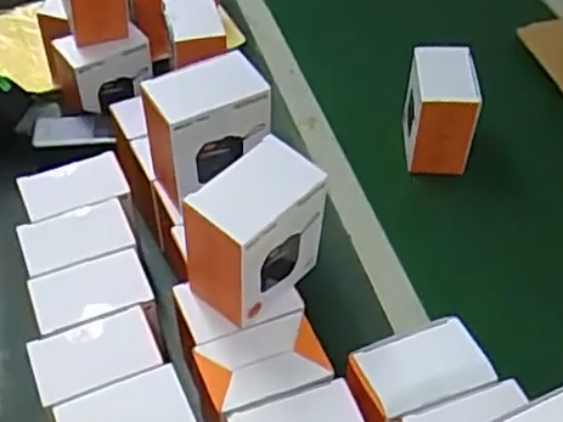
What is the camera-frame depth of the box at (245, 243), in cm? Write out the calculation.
Opposite edges: (190, 287), (325, 173)
Real span across the line of sight ≈ 14.4 cm
Apparent span = √((325 - 190)² + (287 - 173)²) = 177 px
Focal length ≈ 750 px
Distance from the camera = focal length · real span / apparent span = 750 · 14.4 / 177 = 61.0 cm
